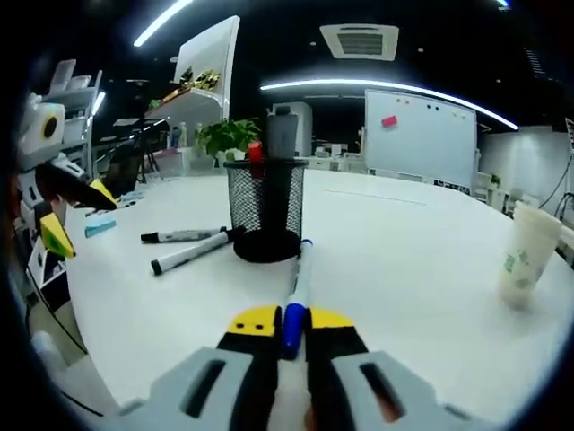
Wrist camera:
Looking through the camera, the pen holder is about 6.3 inches away.
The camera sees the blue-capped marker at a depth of 4.2 inches.
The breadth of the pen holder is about 2.8 inches.
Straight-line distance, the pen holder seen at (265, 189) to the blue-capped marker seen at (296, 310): 3.9 inches.
